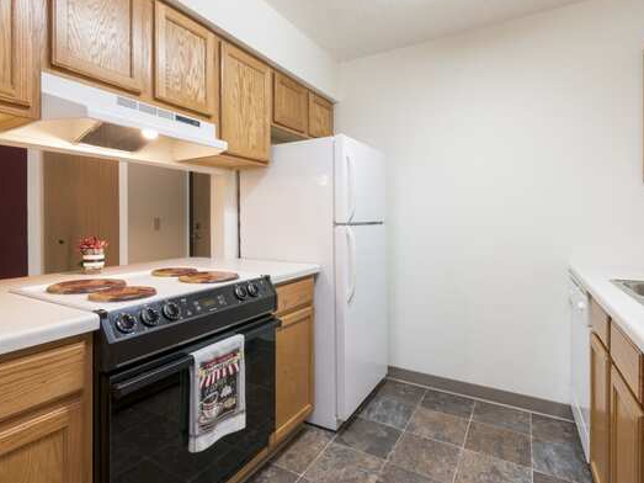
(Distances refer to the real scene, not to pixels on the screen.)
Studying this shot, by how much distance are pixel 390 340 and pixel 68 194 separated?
2.25m

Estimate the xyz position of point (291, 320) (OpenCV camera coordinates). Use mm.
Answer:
(-154, 390, 1839)

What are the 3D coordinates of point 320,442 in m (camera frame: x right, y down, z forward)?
(-0.01, 1.03, 1.93)

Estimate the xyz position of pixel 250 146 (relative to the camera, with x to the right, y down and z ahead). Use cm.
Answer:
(-39, -52, 204)

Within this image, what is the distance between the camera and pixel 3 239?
2081 mm

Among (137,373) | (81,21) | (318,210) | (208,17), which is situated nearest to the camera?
(137,373)

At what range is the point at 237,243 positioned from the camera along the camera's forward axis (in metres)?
2.36

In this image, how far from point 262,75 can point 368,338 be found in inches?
65.1

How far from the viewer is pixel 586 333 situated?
1.67 metres

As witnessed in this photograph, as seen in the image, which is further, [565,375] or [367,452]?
[565,375]

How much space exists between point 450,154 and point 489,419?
1616 mm

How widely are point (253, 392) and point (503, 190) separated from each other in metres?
1.86

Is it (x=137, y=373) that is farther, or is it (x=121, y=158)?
(x=121, y=158)

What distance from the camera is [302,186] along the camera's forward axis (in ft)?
6.93

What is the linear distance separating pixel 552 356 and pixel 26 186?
3205mm

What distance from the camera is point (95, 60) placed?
1.33 m

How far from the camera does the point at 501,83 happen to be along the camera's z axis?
234cm

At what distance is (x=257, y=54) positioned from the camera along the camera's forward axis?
2.07 metres

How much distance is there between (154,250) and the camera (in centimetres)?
232

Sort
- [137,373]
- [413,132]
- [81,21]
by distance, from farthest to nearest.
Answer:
1. [413,132]
2. [81,21]
3. [137,373]

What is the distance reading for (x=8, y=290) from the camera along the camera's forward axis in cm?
127

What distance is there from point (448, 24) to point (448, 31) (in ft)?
0.31

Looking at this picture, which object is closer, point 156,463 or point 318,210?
point 156,463
